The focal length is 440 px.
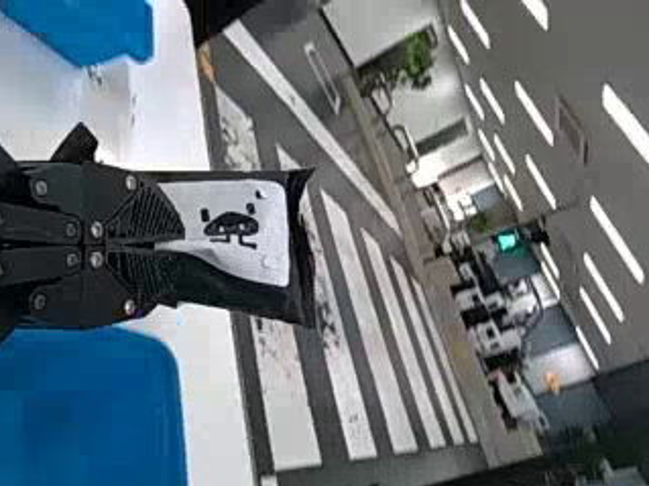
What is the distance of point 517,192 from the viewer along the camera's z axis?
22.088 ft

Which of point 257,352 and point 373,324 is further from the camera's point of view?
point 373,324

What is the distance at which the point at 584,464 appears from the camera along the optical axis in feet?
3.718

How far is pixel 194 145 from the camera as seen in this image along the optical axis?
630mm

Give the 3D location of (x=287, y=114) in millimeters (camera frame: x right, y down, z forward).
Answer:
(-336, -1178, 4050)

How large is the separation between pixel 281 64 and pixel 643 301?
454.9 centimetres

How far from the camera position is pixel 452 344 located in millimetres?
6201

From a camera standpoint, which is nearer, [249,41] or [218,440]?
[218,440]

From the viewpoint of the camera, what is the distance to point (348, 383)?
2.696 metres

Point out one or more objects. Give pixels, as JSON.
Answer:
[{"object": "black packet", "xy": [241, 283]}]

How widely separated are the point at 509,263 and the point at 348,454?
520.2 centimetres

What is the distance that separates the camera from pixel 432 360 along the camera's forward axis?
194.81 inches

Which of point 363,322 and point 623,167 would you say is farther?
point 623,167

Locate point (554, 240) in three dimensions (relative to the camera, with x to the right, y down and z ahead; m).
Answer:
(3.303, -0.030, 6.344)

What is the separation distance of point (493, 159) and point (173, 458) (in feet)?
23.995

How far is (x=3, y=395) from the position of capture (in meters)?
0.267

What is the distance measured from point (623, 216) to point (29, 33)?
5.186 m

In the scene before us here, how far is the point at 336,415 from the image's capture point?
2.364 metres
